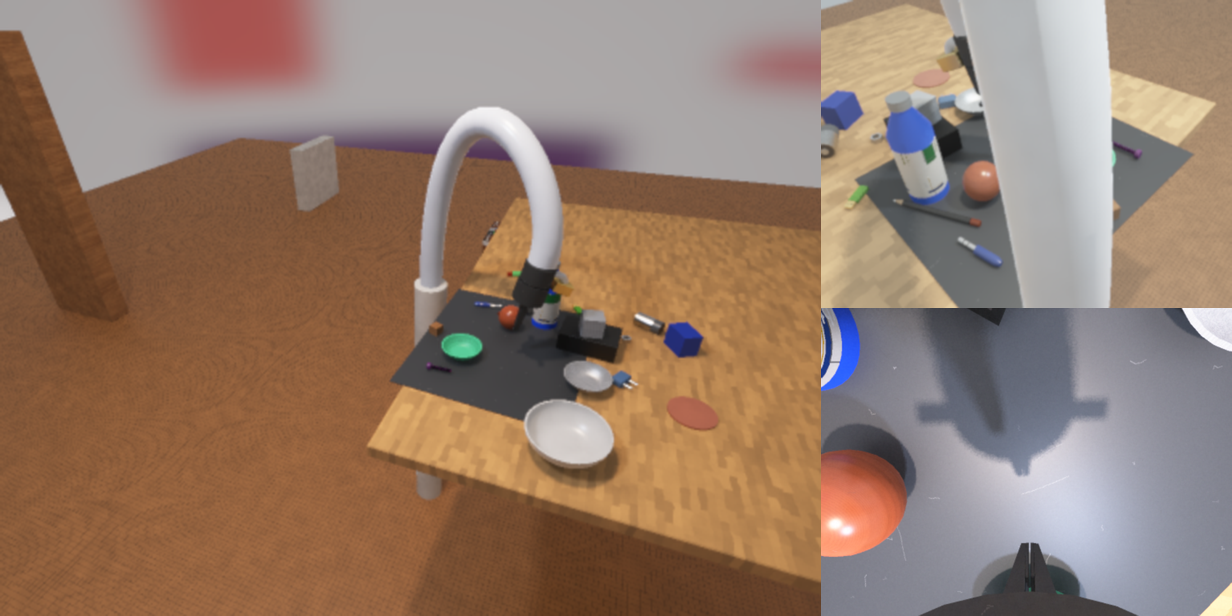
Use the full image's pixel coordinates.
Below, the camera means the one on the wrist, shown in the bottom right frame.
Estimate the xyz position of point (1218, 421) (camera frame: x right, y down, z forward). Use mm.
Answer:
(122, -26, 157)

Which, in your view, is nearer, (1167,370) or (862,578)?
(1167,370)

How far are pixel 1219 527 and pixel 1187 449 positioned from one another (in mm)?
74

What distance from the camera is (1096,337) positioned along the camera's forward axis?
0.136m

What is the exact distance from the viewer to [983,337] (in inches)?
5.29

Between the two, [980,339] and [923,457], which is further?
[923,457]

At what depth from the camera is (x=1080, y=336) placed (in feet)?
0.445

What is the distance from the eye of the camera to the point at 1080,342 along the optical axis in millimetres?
137

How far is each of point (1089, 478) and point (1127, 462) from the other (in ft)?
0.087

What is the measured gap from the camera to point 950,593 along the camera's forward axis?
20.2cm

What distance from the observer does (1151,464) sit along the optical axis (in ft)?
0.544

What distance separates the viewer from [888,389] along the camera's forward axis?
0.142 m

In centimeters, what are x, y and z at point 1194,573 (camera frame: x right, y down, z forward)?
(13.8, 9.1, 20.4)

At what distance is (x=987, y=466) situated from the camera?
16.2 centimetres

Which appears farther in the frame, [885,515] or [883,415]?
[883,415]

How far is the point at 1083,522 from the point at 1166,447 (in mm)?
76

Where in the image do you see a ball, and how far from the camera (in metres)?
[858,501], 0.115 metres

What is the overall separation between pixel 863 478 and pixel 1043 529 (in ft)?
0.388
